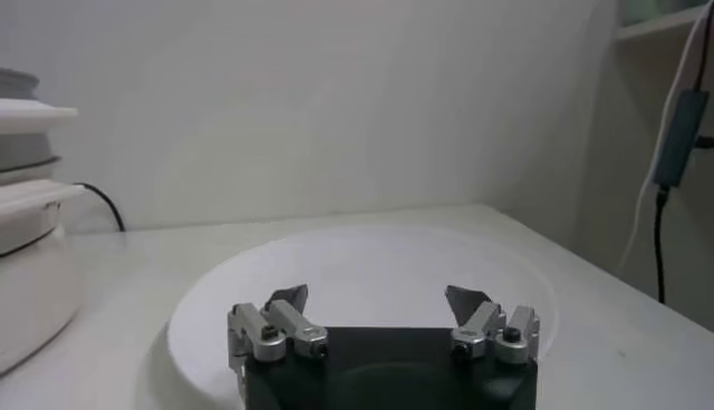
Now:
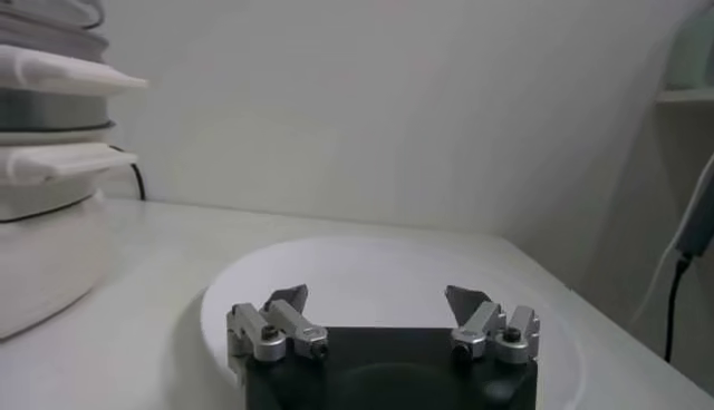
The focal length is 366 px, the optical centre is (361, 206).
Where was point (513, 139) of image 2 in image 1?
[478, 104]
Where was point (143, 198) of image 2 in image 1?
[120, 230]
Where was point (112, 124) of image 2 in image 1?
[57, 158]
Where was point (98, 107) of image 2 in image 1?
[40, 143]
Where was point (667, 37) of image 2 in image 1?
out of view
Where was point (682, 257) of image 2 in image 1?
[660, 190]
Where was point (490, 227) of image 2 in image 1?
[471, 195]
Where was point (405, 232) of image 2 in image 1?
[387, 215]
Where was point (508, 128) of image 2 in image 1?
[470, 93]
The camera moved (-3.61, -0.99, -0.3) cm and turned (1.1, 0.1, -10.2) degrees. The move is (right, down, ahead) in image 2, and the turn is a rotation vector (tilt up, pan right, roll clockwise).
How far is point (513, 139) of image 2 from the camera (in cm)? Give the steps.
Same point in image 1: (478, 104)
Lens distortion: small
With the camera's turn undone = (478, 104) rotated by (-1.1, -0.1, 10.2) degrees = (492, 134)
Parallax in x = 492 - 513 = -21 px
Pixels from centre = 492 - 361 = 131 px
Depth = (focal length · move right - pixels from centre · move ahead) / parallax = (366 · (-3.61) - 131 · (-0.3)) / (-21) = (-1321.26 - (-39.3)) / (-21) = -1281.96 / (-21) = 61.0 cm
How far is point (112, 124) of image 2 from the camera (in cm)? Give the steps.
Same point in image 1: (57, 158)
Lens distortion: small
With the camera's turn undone = (57, 158) rotated by (-1.1, -0.1, 10.2) degrees = (70, 112)
Parallax in x = 70 - 112 = -42 px
Pixels from centre = 70 - 361 = -291 px
Depth = (focal length · move right - pixels from centre · move ahead) / parallax = (366 · (-3.61) - (-291) · (-0.3)) / (-42) = (-1321.26 - 87.3) / (-42) = -1408.56 / (-42) = 33.5 cm
